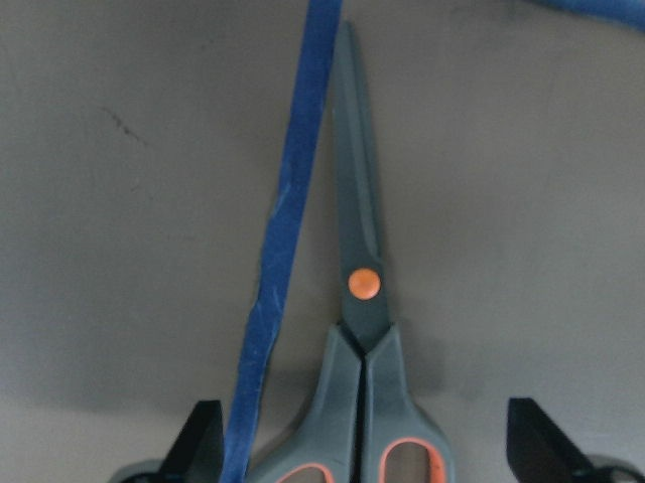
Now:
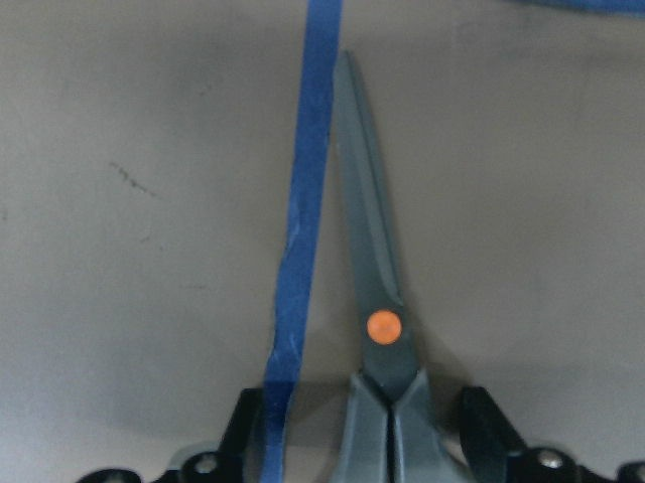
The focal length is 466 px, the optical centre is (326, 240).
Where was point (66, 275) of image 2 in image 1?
[49, 218]
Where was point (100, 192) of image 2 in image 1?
[91, 137]
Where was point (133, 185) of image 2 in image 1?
[126, 132]
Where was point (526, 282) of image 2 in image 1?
[490, 250]
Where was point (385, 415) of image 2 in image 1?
[359, 363]
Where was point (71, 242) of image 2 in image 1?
[56, 185]
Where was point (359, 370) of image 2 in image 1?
[337, 323]
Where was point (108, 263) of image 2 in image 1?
[95, 209]
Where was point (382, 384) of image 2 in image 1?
[358, 336]
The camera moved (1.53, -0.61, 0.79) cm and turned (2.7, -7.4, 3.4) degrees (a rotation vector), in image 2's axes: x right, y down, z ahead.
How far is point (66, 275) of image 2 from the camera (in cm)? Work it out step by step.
Same point in image 1: (49, 218)
Lens distortion: small
Corrected for the turn = (49, 218) rotated by (-2.7, 7.4, -3.4) degrees = (125, 254)
Disparity in x = 125 - 66 = 59 px
Pixels from centre = 125 - 326 = -201 px
Depth = (focal length * move right - pixels from centre * move ahead) / disparity = (466 * 1.53 - (-201) * 0.79) / 59 = (712.98 - (-158.79)) / 59 = 871.77 / 59 = 14.8 cm
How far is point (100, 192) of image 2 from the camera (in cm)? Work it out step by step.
Same point in image 1: (91, 137)
Lens distortion: small
Corrected for the turn = (91, 137) rotated by (-2.7, 7.4, -3.4) degrees = (159, 176)
Disparity in x = 159 - 100 = 59 px
Pixels from centre = 159 - 326 = -167 px
Depth = (focal length * move right - pixels from centre * move ahead) / disparity = (466 * 1.53 - (-167) * 0.79) / 59 = (712.98 - (-131.93)) / 59 = 844.91 / 59 = 14.3 cm
